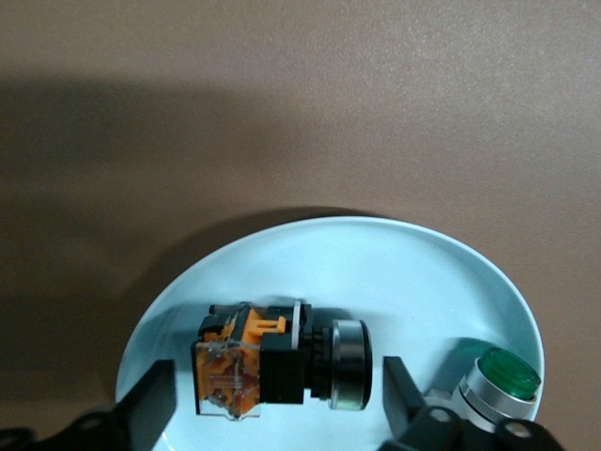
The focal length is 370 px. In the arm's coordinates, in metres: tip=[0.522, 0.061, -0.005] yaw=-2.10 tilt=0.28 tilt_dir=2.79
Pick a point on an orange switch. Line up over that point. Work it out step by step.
Orange switch: pixel (282, 362)
Spot straight below the gripper: (280, 365)
Gap right in the image ≈ 0.002 m
Gap up in the image ≈ 0.027 m
Image right, in the arm's axes = (cos(yaw), sin(yaw)) = (cos(-2.10), sin(-2.10)) = (-0.505, -0.863)
Image up, in the arm's axes = (-sin(yaw), cos(yaw)) = (0.863, -0.505)
Move = gap right × image right + gap up × image up = 0.002 × (-0.505, -0.863) + 0.027 × (0.863, -0.505) = (0.022, -0.015) m
New position = tip + move = (0.522, 0.061) + (0.022, -0.015) = (0.544, 0.046) m
Length of the move = √(0.022² + (-0.015)²) = 0.027 m
Lined up before moving (within 0.02 m)? 0.027 ≥ 0.02, so no
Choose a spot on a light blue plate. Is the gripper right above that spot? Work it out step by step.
Light blue plate: pixel (412, 282)
Spot straight below the gripper: (280, 365)
Gap right in the image ≈ 0.057 m
Gap up in the image ≈ 0.041 m
Image right, in the arm's axes = (cos(yaw), sin(yaw)) = (cos(-2.10), sin(-2.10)) = (-0.505, -0.863)
Image up, in the arm's axes = (-sin(yaw), cos(yaw)) = (0.863, -0.505)
Move = gap right × image right + gap up × image up = 0.057 × (-0.505, -0.863) + 0.041 × (0.863, -0.505) = (0.007, -0.070) m
New position = tip + move = (0.522, 0.061) + (0.007, -0.070) = (0.529, -0.009) m
Length of the move = √(0.007² + (-0.070)²) = 0.070 m
Lined up (within 0.02 m)? 0.070 ≥ 0.02, so no
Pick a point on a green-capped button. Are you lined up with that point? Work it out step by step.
Green-capped button: pixel (502, 375)
Spot straight below the gripper: (280, 365)
Gap right in the image ≈ 0.094 m
Gap up in the image ≈ 0.003 m
Image right, in the arm's axes = (cos(yaw), sin(yaw)) = (cos(-2.10), sin(-2.10)) = (-0.505, -0.863)
Image up, in the arm's axes = (-sin(yaw), cos(yaw)) = (0.863, -0.505)
Move = gap right × image right + gap up × image up = 0.094 × (-0.505, -0.863) + 0.003 × (0.863, -0.505) = (-0.045, -0.083) m
New position = tip + move = (0.522, 0.061) + (-0.045, -0.083) = (0.477, -0.022) m
Length of the move = √((-0.045)² + (-0.083)²) = 0.094 m
Lined up (within 0.02 m)? 0.094 ≥ 0.02, so no
